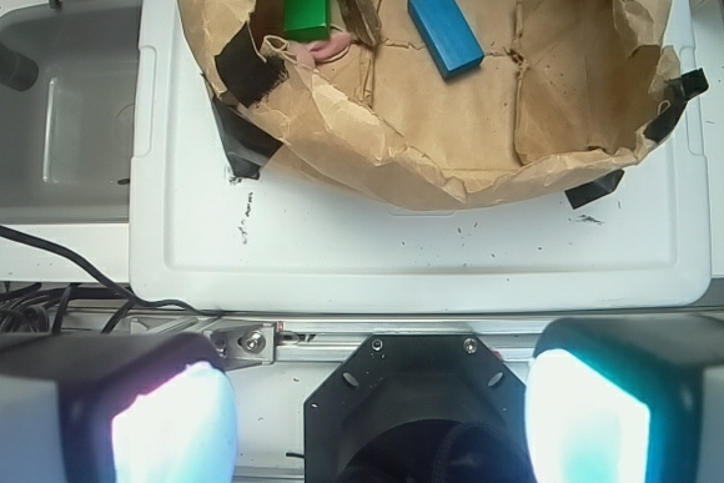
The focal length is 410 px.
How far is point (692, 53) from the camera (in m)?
0.28
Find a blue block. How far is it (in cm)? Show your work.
Pixel: (451, 41)
Opposite edges: (425, 41), (465, 20)
Apparent span = sqrt((465 - 425)^2 + (41 - 20)^2) = 45 px
True span ≈ 3.1 cm
Depth = focal length * true span / apparent span = 410 * 3.1 / 45 = 28.2 cm
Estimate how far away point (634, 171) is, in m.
0.28
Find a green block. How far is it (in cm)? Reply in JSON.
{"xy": [306, 20], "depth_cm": 27.1}
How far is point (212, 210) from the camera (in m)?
0.29
